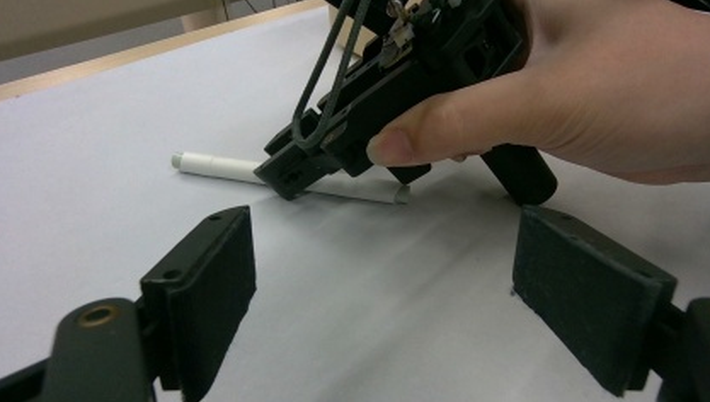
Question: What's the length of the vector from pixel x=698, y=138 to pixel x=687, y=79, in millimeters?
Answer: approx 22 mm

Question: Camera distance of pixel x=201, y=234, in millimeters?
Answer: I'd estimate 82 mm.

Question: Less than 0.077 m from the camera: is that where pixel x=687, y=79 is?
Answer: Nope.

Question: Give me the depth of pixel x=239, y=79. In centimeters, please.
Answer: Close to 32.4 cm.

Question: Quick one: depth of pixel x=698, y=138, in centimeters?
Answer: I'd say 12.9 cm.

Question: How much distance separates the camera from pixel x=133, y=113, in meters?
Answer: Roughly 0.289 m from the viewpoint.

